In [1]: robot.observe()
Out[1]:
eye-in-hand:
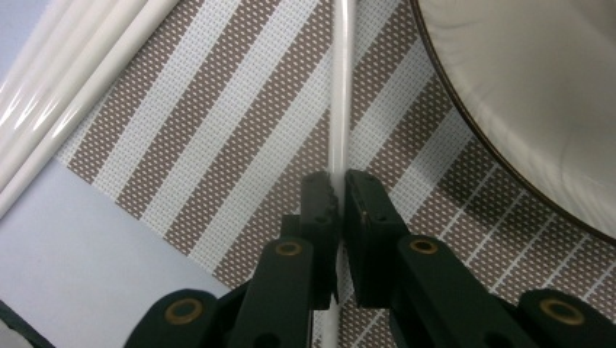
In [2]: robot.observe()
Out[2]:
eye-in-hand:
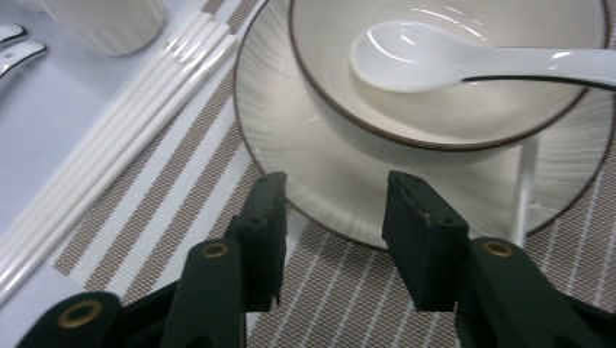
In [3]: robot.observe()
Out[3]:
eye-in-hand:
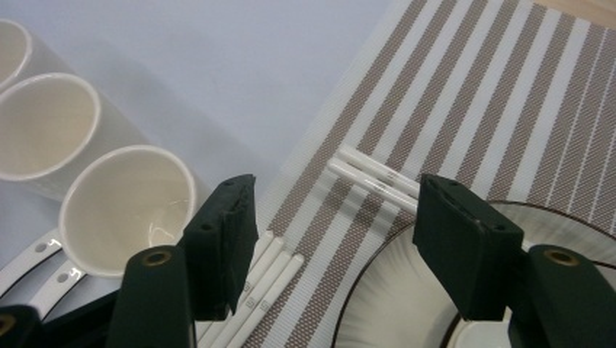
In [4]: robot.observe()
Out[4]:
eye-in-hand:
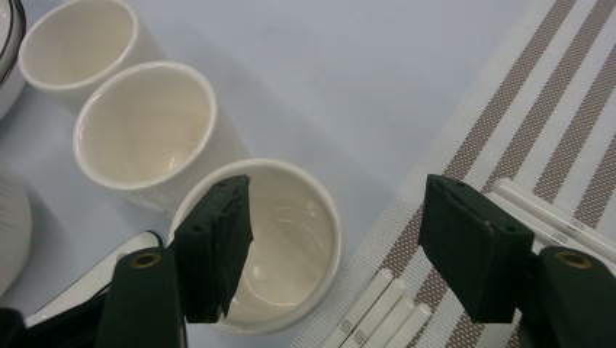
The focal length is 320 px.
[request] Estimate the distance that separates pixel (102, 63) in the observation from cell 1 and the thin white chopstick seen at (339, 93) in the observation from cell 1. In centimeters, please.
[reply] 8.5
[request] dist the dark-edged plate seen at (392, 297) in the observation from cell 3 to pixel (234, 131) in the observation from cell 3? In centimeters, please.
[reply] 15.3
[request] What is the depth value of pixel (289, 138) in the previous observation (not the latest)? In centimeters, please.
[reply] 22.8
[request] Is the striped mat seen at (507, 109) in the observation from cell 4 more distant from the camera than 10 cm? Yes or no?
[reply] yes
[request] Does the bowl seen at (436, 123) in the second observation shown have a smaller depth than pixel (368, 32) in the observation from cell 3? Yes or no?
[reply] yes
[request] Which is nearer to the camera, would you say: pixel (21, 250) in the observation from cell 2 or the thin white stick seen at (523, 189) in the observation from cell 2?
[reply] thin white stick seen at (523, 189) in the observation from cell 2
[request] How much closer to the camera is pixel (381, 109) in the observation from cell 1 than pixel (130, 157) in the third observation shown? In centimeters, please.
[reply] 4.8
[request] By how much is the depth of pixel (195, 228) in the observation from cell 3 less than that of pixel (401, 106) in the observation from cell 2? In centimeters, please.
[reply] 9.3
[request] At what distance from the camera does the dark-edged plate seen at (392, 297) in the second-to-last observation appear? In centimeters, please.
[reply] 17.6
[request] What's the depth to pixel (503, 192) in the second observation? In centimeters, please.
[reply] 15.4
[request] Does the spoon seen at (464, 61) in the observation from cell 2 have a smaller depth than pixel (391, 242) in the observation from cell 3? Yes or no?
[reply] yes
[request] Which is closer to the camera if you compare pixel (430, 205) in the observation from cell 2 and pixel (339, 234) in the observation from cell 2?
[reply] pixel (430, 205) in the observation from cell 2
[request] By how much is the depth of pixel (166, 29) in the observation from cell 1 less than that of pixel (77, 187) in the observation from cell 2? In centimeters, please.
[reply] 6.8
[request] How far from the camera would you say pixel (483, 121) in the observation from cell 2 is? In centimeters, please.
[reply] 14.8
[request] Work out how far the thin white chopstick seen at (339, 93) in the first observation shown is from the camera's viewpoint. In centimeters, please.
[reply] 10.6
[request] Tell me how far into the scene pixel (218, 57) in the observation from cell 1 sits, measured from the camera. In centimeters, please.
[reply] 11.0
